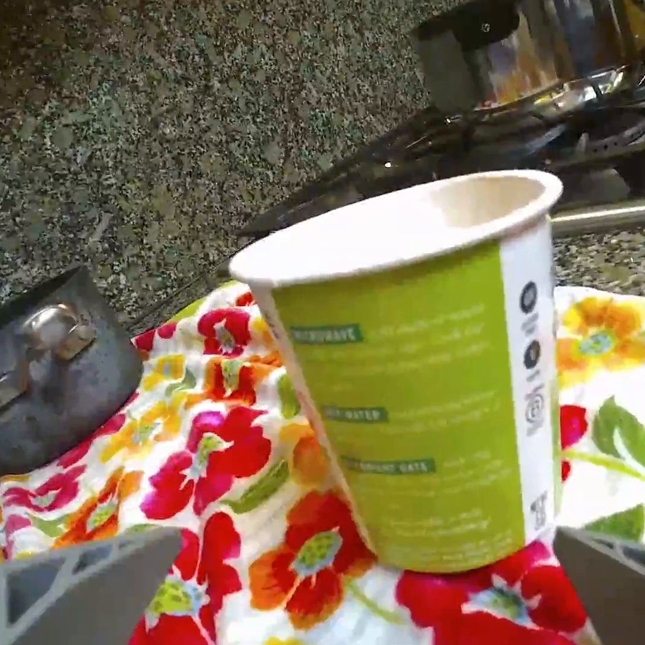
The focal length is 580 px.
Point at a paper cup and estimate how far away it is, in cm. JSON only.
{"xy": [405, 304], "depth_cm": 11.9}
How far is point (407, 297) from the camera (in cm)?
11.9
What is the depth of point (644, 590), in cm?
8.3
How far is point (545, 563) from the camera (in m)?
0.158
